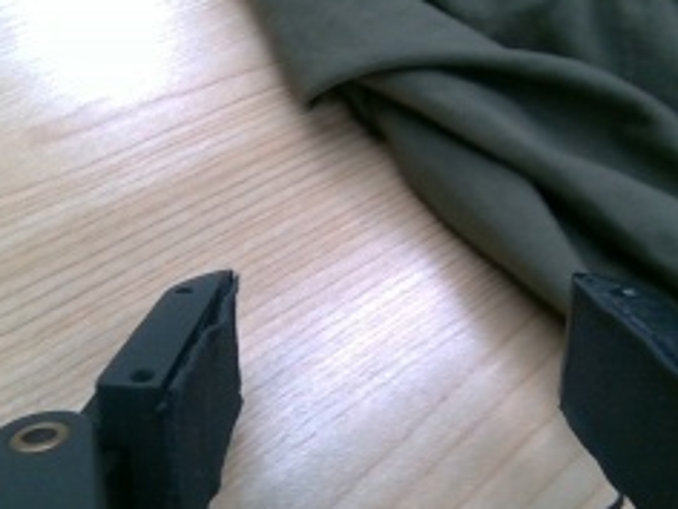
**Question:** Find the depth of the spot at pixel (x=372, y=185). (Unit: centimeters)
**Answer:** ~15cm

**Question:** What depth does the camera see the spot at pixel (x=380, y=363) at (centimeters)?
**Answer:** ~12cm

**Question:** How far is the spot at pixel (x=449, y=478) to the spot at pixel (x=374, y=191) (centimeters)?
**Answer:** ~7cm

**Question:** Let me check the distance from the spot at pixel (x=380, y=363) to the spot at pixel (x=372, y=185). (Unit: centimeters)
**Answer:** ~4cm

**Question:** What depth would a depth sensor at the camera report for the spot at pixel (x=297, y=90) (centimeters)?
**Answer:** ~16cm

